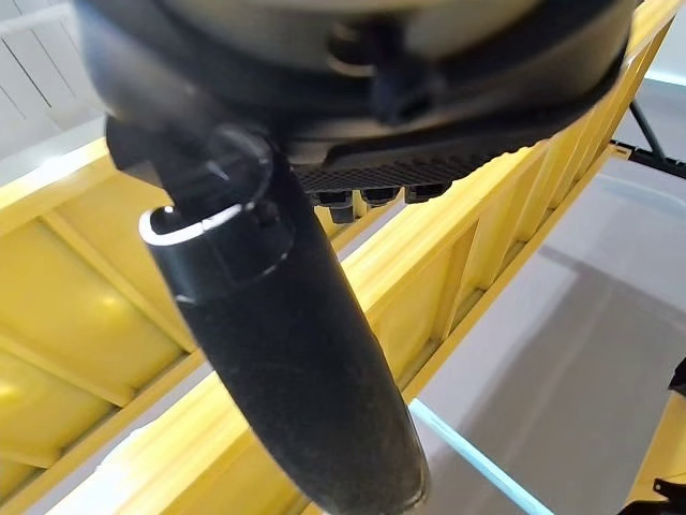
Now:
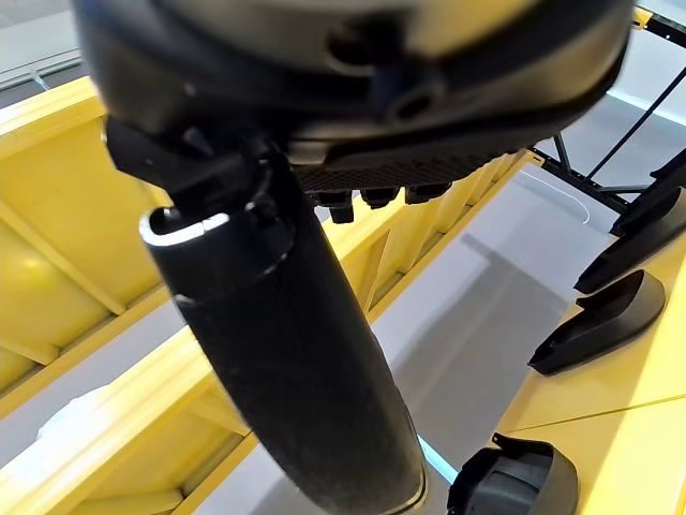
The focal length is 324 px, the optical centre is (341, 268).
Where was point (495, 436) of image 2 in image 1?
[658, 483]
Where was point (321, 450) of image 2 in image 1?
on the gripper
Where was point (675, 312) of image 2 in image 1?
out of view
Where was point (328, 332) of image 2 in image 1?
on the gripper
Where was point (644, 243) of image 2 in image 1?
out of view
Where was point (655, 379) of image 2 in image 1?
out of view
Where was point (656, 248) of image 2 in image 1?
out of view
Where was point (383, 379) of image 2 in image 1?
on the gripper
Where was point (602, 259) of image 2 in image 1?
out of view
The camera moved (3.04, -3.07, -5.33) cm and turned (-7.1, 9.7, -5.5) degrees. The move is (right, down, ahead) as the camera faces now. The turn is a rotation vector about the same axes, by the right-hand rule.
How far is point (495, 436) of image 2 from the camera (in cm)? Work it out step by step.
In image 1: (658, 483)
Lens distortion: too large to triangulate
Depth by eye ≈ 49.0 cm
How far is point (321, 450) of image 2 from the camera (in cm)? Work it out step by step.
In image 1: it moves with the camera, so can't triangulate
Depth by eye ≈ 7.1 cm
